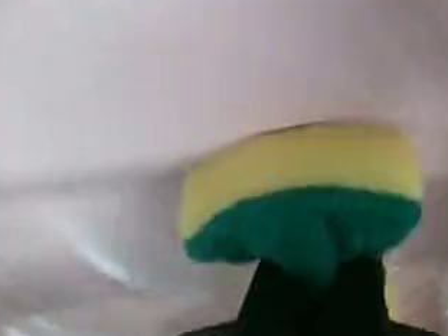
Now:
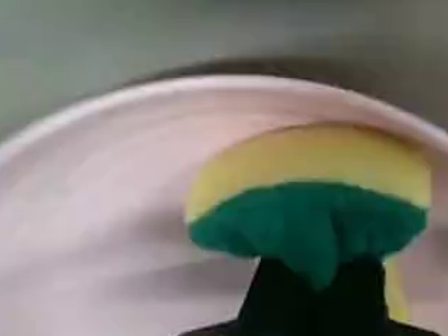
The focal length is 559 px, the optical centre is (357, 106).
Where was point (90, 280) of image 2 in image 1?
[34, 74]
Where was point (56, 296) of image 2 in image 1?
out of view
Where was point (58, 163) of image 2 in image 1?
out of view
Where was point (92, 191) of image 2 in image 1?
out of view
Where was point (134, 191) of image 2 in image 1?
out of view
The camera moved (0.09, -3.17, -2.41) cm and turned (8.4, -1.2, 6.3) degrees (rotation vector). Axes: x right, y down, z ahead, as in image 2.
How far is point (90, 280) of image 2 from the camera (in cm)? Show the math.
In image 1: (34, 74)
Lens distortion: small
Without the rotation = (34, 74) rotated by (-8.4, 1.2, -6.3) degrees = (50, 191)
Parallax in y = 191 − 280 = -89 px
Pixels from centre = 191 − 106 = 85 px
Depth = (focal length × move down − pixels from centre × move ahead) / parallax = (559 × (-3.17) − 85 × (-2.41)) / (-89) = (-1772.03 − (-204.85)) / (-89) = -1567.18 / (-89) = 17.6 cm
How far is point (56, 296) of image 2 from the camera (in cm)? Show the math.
In image 1: out of view, so can't triangulate
Depth ≈ 17.3 cm
